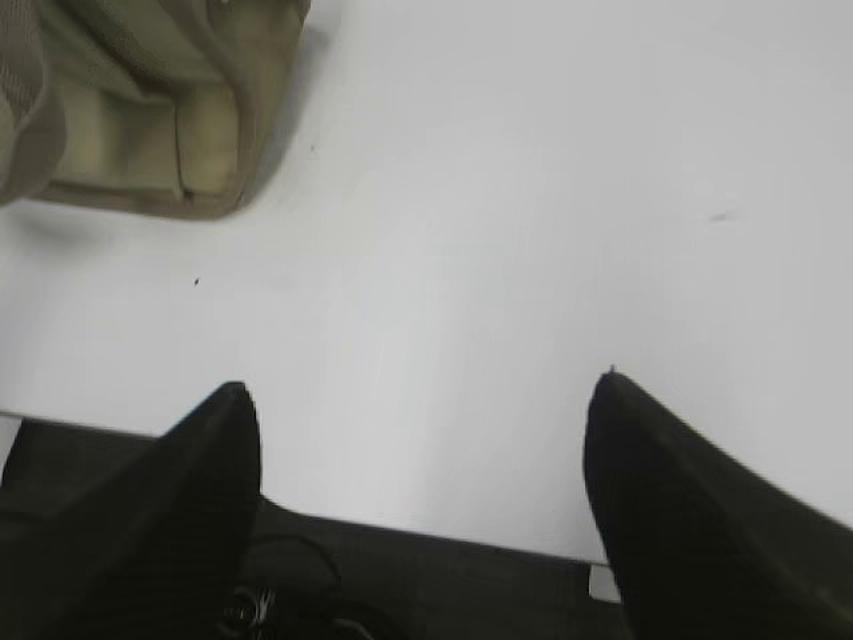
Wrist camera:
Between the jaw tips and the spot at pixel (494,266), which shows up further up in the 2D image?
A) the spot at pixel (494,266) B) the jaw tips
A
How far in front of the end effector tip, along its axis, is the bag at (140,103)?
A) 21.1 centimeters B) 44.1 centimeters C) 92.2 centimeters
A
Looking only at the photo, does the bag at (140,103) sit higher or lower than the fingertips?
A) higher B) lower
A
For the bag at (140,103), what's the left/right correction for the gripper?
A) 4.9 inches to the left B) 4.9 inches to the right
A
